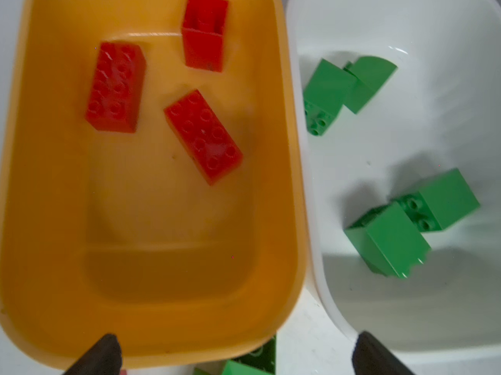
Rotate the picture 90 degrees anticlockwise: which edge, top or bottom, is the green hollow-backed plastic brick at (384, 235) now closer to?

Top.

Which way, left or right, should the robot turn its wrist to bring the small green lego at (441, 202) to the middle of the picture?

Right.

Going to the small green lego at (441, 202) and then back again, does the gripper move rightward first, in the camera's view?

Yes.

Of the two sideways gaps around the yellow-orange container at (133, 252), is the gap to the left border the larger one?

No.

